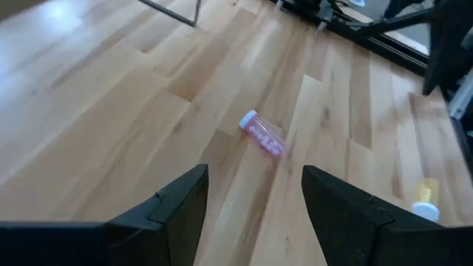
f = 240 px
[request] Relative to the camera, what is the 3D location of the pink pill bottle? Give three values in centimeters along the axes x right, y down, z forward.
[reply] (2.0, -1.3, 30.0)
